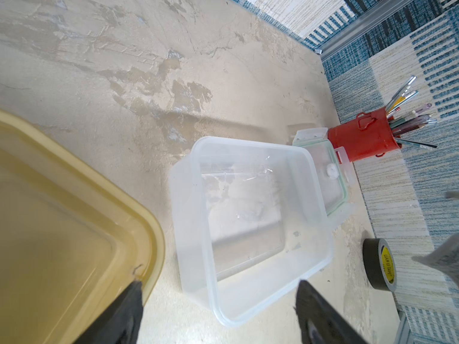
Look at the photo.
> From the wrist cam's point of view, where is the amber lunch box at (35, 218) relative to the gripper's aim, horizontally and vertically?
Adjust 12.8 centimetres to the left and 0.0 centimetres up.
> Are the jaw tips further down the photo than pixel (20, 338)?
No.
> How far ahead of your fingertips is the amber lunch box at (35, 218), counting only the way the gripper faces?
That'd be 4.9 centimetres.
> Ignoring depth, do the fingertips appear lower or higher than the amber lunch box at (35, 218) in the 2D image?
In the 2D image, the fingertips appear lower than the amber lunch box at (35, 218).
